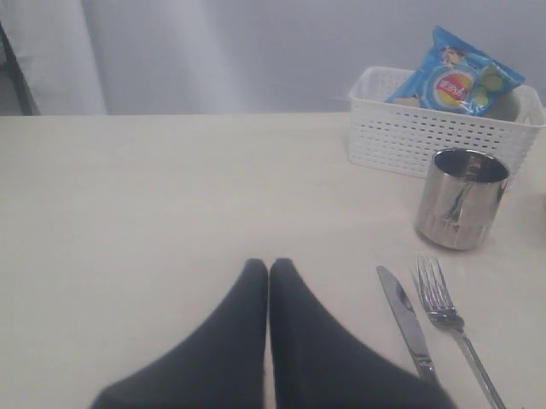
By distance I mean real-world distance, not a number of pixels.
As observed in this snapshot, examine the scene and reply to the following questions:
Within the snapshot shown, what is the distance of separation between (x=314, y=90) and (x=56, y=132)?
44.5 centimetres

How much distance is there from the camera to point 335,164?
1.807ft

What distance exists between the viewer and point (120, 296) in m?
0.359

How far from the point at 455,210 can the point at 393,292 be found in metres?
0.096

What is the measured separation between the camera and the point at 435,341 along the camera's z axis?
32.4 cm

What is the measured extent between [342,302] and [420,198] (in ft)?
0.640

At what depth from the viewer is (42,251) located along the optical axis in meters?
0.406

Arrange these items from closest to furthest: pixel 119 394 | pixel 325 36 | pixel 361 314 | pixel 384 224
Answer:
1. pixel 119 394
2. pixel 361 314
3. pixel 384 224
4. pixel 325 36

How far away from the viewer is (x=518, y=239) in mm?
430

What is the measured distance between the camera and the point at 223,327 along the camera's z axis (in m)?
0.078

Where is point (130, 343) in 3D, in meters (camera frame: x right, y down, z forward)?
(-0.106, 0.120, 0.321)

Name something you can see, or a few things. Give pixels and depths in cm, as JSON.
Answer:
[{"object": "basket", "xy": [444, 128], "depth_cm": 46.9}, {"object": "knife", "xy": [407, 324], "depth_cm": 33.2}, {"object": "fork", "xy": [452, 327], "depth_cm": 33.3}]

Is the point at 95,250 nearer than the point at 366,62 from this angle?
Yes

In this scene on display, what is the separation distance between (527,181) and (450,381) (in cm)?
32.7

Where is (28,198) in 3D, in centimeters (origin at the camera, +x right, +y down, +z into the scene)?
(-27.6, 1.4, 48.1)

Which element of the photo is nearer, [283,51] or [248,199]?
[248,199]

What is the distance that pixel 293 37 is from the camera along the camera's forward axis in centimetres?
74.3

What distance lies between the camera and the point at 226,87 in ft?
2.619
